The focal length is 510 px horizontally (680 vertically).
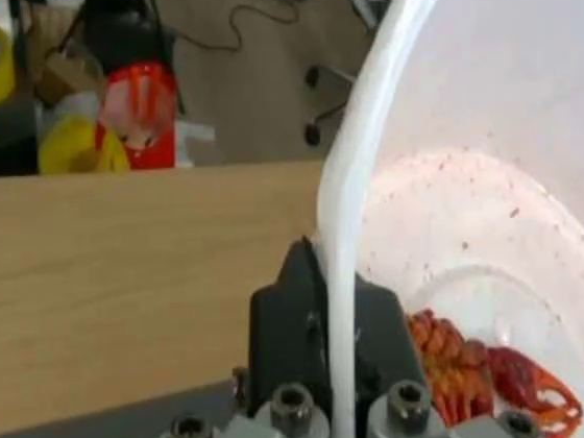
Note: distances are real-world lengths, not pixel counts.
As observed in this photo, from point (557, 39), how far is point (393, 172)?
6.8 cm

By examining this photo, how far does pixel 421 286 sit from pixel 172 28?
2372 mm

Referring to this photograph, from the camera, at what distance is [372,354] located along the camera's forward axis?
111 mm

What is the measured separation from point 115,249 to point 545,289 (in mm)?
507

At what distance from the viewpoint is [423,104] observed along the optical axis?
0.20 metres

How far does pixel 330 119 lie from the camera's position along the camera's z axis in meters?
2.41

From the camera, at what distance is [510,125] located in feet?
0.71

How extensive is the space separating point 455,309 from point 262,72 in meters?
2.32

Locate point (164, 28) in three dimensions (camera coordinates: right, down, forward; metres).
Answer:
(-0.563, -0.622, 2.266)

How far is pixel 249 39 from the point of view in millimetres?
2576

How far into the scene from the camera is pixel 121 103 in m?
1.57

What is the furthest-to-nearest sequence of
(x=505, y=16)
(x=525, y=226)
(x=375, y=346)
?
(x=525, y=226)
(x=505, y=16)
(x=375, y=346)

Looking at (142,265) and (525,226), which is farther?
(142,265)

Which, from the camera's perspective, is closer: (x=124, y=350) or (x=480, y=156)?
(x=480, y=156)

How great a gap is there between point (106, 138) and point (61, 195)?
0.69 m

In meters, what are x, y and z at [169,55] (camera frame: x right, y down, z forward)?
(-0.497, -0.490, 2.082)

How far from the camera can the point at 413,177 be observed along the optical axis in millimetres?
212

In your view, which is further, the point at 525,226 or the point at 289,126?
the point at 289,126

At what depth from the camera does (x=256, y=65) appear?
97.05 inches

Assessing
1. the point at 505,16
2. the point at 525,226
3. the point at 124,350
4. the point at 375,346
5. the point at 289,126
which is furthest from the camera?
the point at 289,126

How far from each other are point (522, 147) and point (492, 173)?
0.57 inches

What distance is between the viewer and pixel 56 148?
4.550 ft

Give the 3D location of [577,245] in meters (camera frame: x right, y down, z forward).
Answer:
(0.124, 0.009, 0.226)
